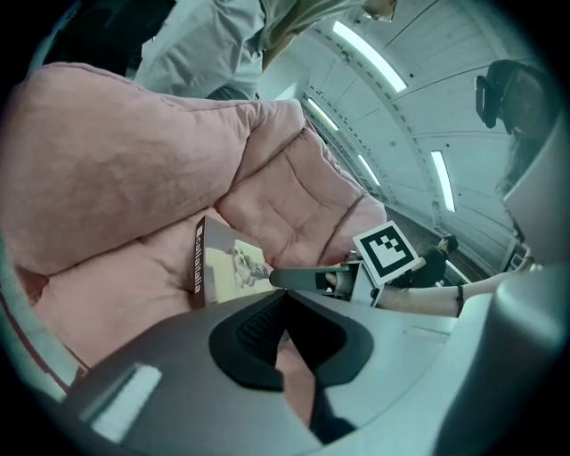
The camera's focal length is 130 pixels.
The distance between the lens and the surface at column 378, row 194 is 4.90 m.
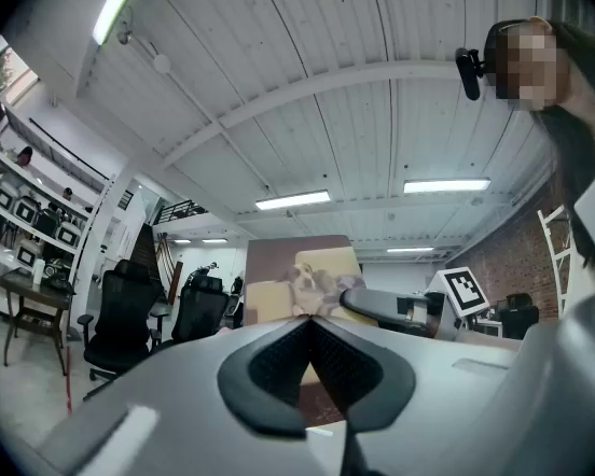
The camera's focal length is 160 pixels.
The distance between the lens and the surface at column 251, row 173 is 2.72 m.
